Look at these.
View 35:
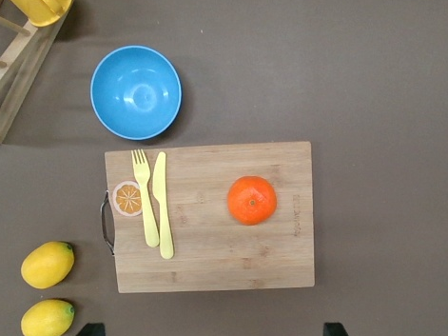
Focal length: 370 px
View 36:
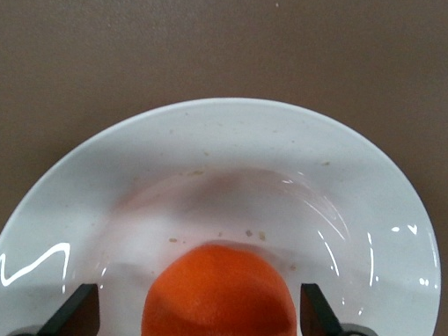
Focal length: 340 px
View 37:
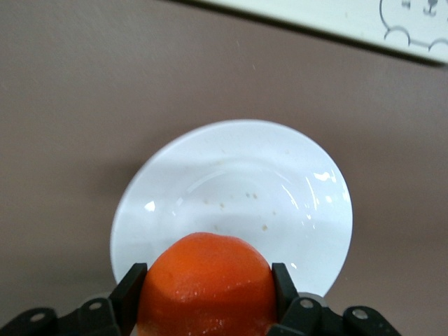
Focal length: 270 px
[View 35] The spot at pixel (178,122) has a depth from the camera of 60.4 centimetres.
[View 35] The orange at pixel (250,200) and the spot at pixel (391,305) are 30.9 centimetres apart.
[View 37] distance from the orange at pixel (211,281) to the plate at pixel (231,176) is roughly 14.3 centimetres
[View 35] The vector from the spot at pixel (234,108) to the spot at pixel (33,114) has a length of 33.1 centimetres.
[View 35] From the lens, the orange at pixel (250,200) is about 52.9 centimetres away.
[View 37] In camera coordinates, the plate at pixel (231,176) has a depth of 25.5 centimetres.
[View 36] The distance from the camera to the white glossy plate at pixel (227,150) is 15.7 centimetres.
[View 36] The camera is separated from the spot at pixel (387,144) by 19.2 centimetres.
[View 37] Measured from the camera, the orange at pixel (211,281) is 12.0 centimetres away.
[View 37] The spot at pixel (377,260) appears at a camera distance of 33.1 centimetres.
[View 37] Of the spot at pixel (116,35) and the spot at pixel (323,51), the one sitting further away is the spot at pixel (323,51).
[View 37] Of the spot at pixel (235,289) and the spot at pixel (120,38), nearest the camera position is the spot at pixel (235,289).
